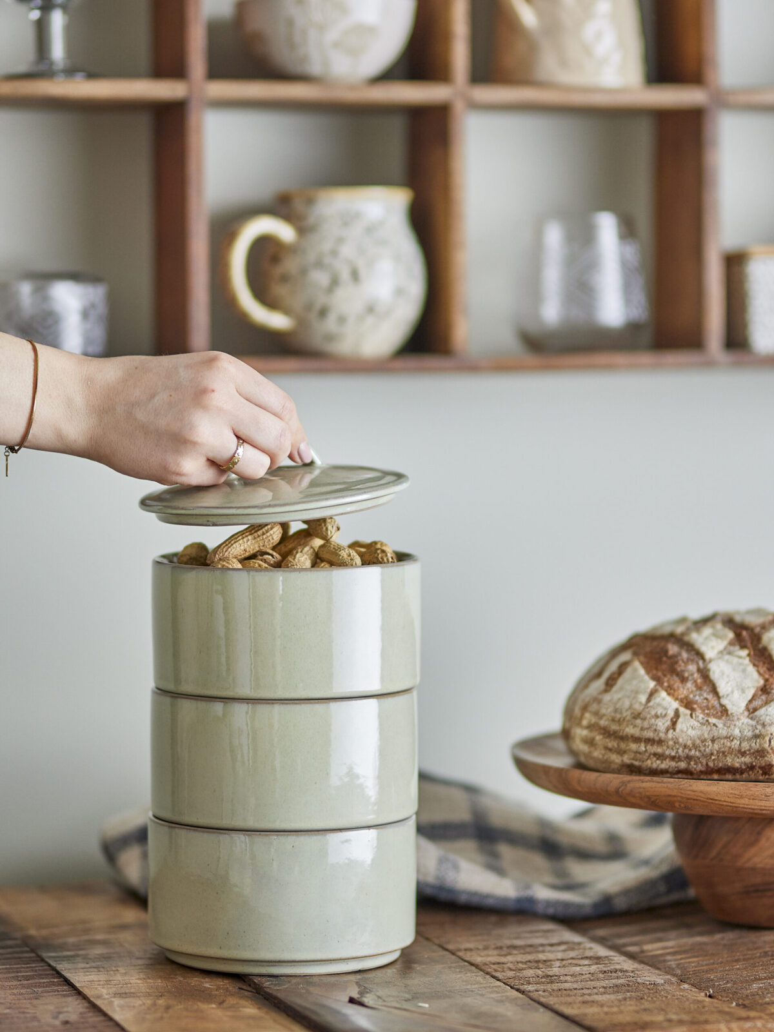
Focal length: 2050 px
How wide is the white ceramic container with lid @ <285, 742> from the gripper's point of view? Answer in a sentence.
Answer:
For the white ceramic container with lid @ <285, 742>, the width is 120 millimeters.
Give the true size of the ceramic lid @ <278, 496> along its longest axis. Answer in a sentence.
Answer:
The span of the ceramic lid @ <278, 496> along its longest direction is 122 millimeters.
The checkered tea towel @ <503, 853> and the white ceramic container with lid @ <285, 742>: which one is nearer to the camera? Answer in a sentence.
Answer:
Of the checkered tea towel @ <503, 853> and the white ceramic container with lid @ <285, 742>, the shallower in depth is the white ceramic container with lid.
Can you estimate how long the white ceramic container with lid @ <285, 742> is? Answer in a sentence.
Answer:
Judging from the image, the white ceramic container with lid @ <285, 742> is about 233 millimeters long.
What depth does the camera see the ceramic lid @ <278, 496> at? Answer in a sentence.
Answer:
In this image, the depth of the ceramic lid @ <278, 496> is roughly 928 millimeters.
